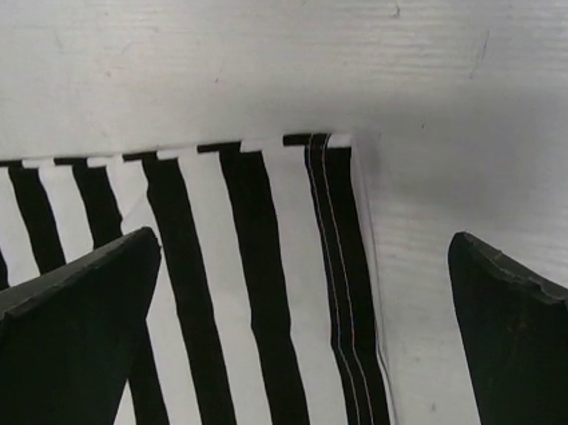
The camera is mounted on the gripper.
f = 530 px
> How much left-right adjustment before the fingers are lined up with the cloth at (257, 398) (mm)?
Left: 25 millimeters.
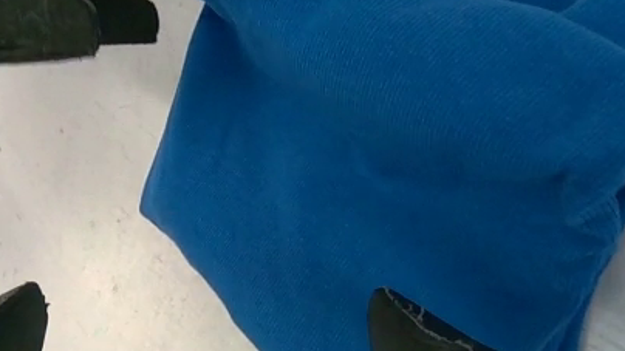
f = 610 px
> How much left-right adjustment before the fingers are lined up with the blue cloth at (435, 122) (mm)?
Right: 68 millimeters.
